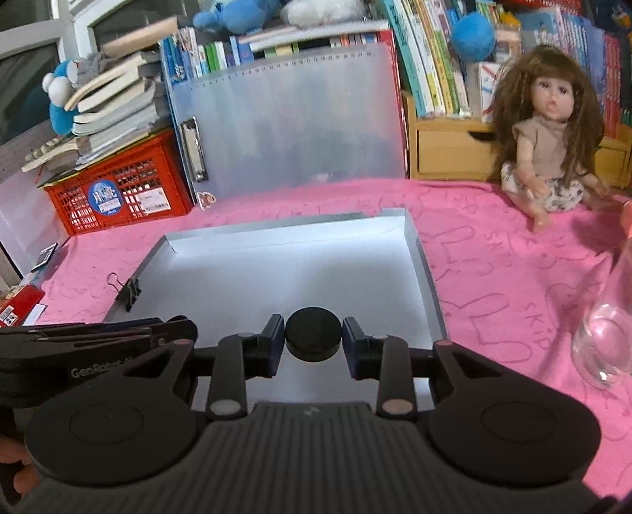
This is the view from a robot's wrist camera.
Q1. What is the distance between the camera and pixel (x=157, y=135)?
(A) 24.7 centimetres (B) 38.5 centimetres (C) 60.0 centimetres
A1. (B) 38.5 centimetres

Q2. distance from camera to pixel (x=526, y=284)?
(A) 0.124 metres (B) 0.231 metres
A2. (B) 0.231 metres

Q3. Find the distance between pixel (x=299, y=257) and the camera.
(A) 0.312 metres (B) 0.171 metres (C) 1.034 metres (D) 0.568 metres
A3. (A) 0.312 metres

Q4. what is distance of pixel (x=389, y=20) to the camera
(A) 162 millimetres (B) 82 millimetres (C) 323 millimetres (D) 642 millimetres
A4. (C) 323 millimetres

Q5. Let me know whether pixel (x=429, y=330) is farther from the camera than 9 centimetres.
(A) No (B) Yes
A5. (B) Yes

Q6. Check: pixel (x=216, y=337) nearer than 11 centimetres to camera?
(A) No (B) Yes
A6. (A) No

